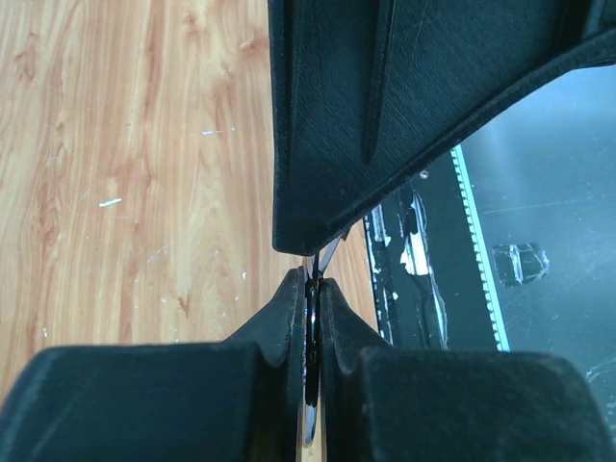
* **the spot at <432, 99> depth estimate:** 84mm
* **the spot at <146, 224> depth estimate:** 433mm
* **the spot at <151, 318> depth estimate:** 399mm
